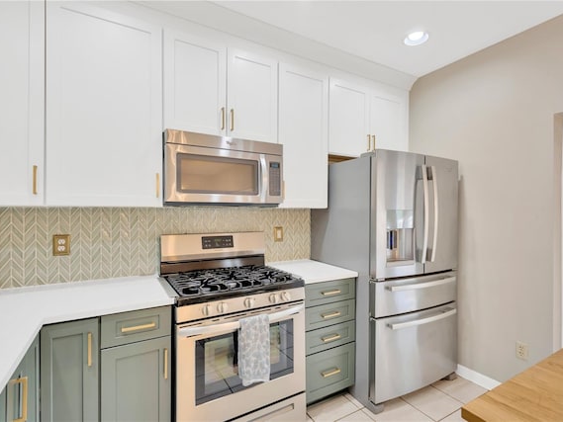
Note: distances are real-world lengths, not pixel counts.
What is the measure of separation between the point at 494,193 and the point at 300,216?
153cm

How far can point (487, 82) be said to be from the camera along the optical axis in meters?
2.29

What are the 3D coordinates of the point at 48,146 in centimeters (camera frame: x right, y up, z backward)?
(-116, 32, -158)

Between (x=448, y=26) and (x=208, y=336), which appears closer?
(x=208, y=336)

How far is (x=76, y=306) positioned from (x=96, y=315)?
0.12m

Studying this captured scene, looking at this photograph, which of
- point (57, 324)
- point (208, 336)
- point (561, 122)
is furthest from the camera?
point (561, 122)

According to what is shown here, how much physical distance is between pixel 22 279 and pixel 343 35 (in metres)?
2.54

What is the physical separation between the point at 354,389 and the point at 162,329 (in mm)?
1476

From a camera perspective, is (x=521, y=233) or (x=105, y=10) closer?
(x=105, y=10)

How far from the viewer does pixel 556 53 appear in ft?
6.22

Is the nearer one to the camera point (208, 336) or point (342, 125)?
point (208, 336)

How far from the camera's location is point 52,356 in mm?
1364

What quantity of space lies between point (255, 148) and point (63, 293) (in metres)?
1.38

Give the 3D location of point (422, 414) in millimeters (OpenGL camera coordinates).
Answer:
(945, -1368, -2021)

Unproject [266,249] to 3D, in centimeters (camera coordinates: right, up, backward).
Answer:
(-12, -32, -255)

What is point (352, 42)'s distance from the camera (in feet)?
7.38

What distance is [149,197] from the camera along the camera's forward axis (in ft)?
6.00

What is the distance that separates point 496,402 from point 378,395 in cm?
147

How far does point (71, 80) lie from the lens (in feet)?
5.34

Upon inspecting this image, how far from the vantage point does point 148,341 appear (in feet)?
5.07

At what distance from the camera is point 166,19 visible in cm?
184

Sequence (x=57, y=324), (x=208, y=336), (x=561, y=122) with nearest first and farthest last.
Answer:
(x=57, y=324) < (x=208, y=336) < (x=561, y=122)

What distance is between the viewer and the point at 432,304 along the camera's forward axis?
226 cm
